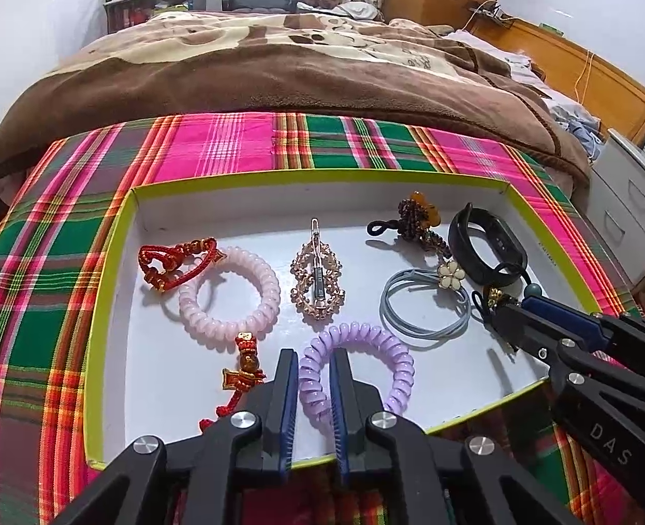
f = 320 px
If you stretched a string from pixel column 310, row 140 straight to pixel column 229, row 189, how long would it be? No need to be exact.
0.13 m.
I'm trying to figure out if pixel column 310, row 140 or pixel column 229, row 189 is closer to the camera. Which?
Pixel column 229, row 189.
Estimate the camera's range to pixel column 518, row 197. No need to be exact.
0.22 m.
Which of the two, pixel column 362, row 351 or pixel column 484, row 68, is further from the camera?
Pixel column 484, row 68.
